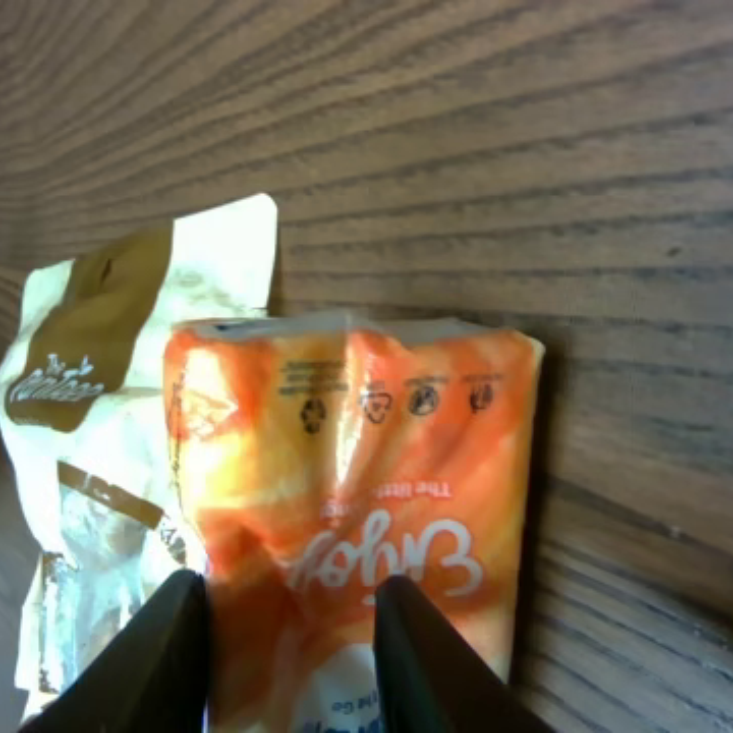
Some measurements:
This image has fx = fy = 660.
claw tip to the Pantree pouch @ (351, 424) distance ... 3 centimetres
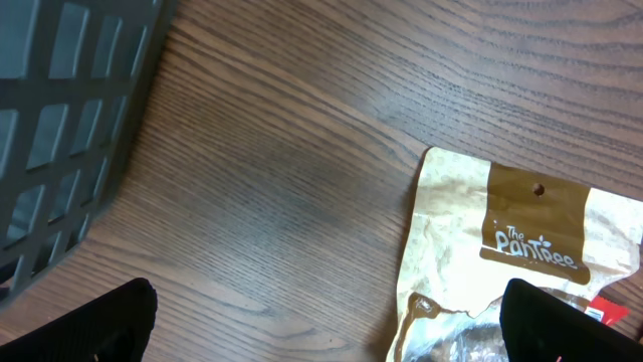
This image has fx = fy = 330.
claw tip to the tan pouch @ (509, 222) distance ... 16 centimetres
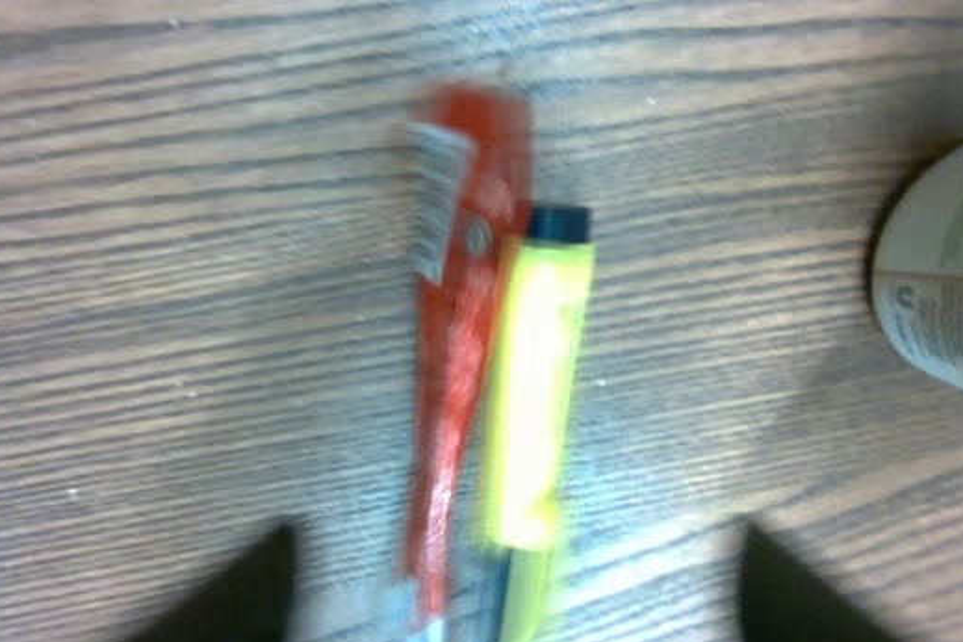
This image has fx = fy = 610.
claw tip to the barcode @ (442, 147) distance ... 9 centimetres
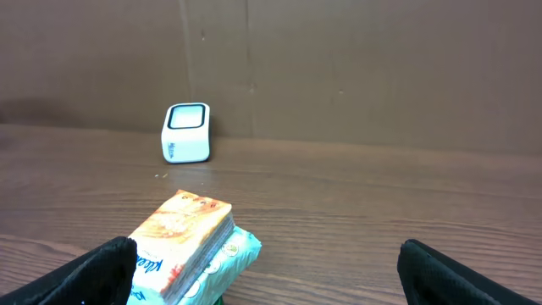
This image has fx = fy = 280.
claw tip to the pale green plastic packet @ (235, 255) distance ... 11 centimetres
